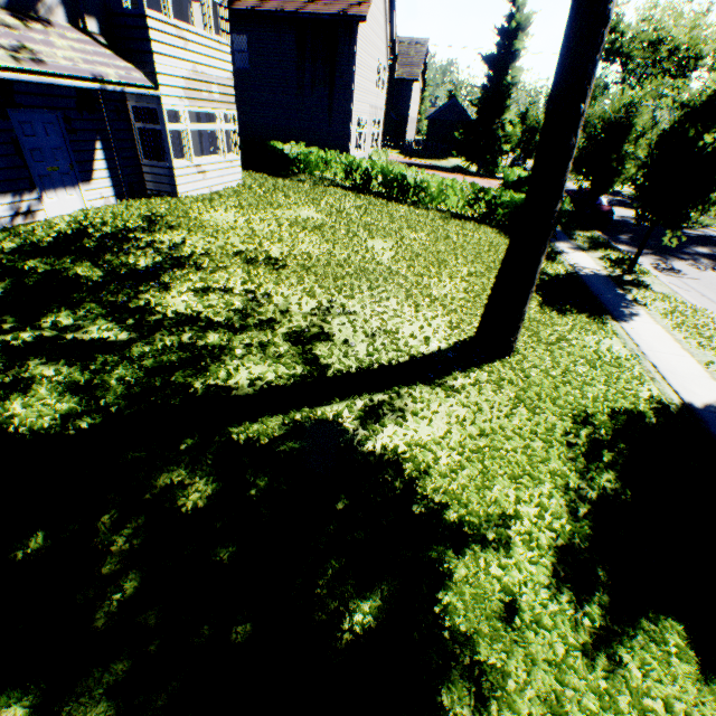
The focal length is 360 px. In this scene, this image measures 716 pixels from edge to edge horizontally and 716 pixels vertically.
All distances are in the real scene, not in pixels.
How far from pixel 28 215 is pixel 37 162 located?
126 centimetres

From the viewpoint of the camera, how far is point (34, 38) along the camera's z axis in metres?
7.42

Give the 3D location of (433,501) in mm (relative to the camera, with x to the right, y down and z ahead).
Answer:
(864, 1645, 4098)

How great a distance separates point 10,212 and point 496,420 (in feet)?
36.7

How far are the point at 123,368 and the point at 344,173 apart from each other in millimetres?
16999

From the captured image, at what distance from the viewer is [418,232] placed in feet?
44.7

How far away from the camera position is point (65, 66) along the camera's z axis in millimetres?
7629

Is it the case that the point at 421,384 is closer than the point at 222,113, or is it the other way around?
the point at 421,384

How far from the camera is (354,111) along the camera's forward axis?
20516 millimetres

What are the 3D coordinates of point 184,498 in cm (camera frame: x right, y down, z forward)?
(-170, 137, 350)

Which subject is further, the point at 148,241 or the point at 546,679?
the point at 148,241

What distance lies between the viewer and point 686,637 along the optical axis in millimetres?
3436

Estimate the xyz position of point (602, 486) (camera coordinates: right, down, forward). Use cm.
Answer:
(332, 174, 486)

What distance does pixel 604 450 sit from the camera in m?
5.45

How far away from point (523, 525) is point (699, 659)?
1750mm

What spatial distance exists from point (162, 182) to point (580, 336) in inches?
514

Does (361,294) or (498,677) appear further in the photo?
(361,294)

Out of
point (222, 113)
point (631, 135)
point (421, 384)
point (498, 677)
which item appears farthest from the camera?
point (631, 135)

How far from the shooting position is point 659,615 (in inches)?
141

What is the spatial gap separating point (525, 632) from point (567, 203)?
17.8 meters

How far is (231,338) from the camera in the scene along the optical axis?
5.71 metres

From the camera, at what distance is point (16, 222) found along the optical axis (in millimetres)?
8242

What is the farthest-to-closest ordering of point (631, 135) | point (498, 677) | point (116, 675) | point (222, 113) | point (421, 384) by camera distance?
point (631, 135)
point (222, 113)
point (421, 384)
point (498, 677)
point (116, 675)
